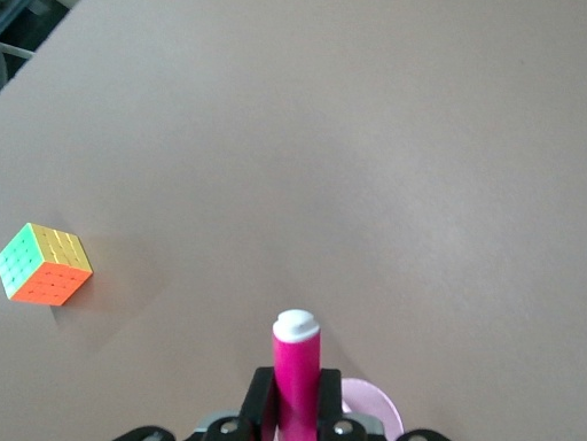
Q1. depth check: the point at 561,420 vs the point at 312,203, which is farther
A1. the point at 312,203

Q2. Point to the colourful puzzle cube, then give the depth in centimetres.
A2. 42,263, 46.4 cm

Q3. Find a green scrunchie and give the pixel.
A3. I can't see the green scrunchie here.

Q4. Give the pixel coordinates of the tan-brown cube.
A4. No tan-brown cube in view, so I can't say.

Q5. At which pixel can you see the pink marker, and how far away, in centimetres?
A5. 297,366, 13.7 cm

